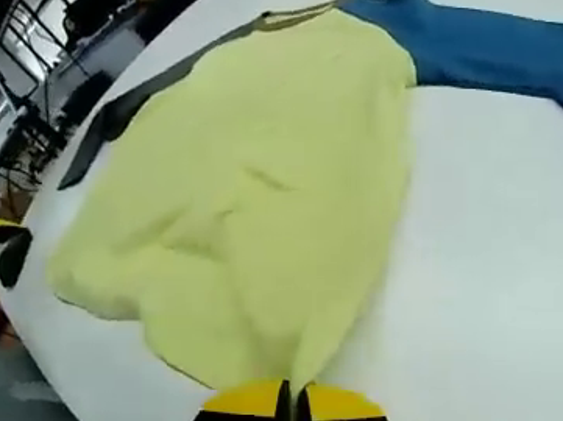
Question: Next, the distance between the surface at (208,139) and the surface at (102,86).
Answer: 249.7 centimetres

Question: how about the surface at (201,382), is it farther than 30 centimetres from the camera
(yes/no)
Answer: no

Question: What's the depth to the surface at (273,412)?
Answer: 8.0 centimetres

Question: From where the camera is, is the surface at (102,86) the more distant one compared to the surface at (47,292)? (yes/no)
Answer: yes

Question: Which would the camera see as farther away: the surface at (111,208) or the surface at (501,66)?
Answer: the surface at (111,208)

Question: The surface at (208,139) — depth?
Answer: 27.9 centimetres

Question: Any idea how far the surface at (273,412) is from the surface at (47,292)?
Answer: 34.1 centimetres

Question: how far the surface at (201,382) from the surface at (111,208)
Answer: 20.9 centimetres

